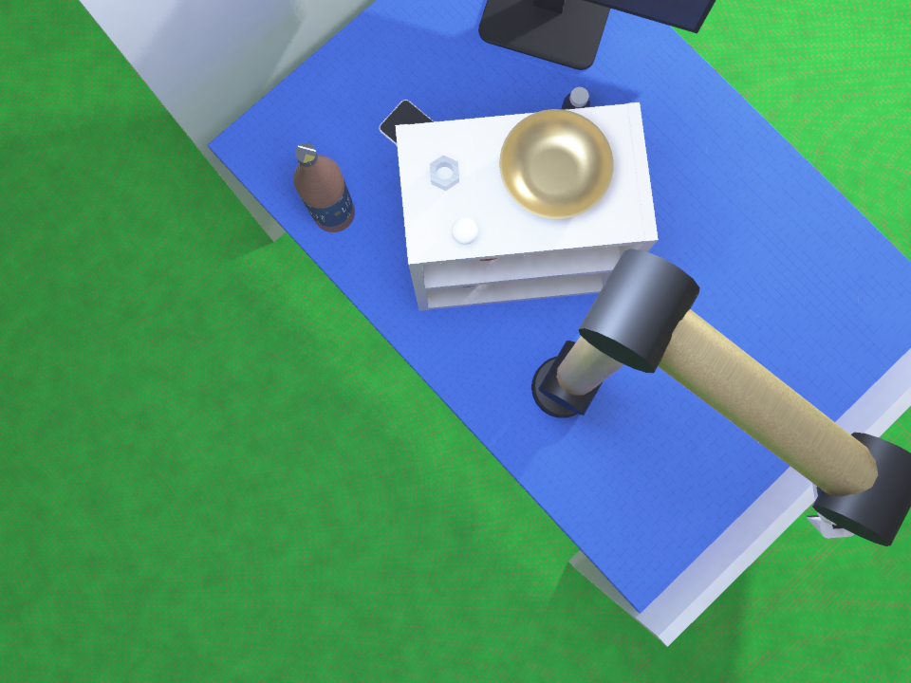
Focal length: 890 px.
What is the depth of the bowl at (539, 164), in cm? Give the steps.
Physical size ≈ 15.1 cm
Edge pixels: (499, 164), (612, 164)
Size in pixels = 612 − 499 = 113 px
Depth = focal length × physical size / size in pixels = 890 × 15.1 / 113 = 118.9 cm
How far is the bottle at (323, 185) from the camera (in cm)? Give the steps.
Physical size ≈ 7.4 cm
Edge pixels: (300, 197), (343, 176)
Size in pixels = √((343 − 300)² + (197 − 176)²) = 48 px
Depth = focal length × physical size / size in pixels = 890 × 7.4 / 48 = 137.2 cm
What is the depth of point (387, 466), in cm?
240.9
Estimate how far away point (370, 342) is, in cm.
245.6
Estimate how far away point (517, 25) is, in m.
1.622
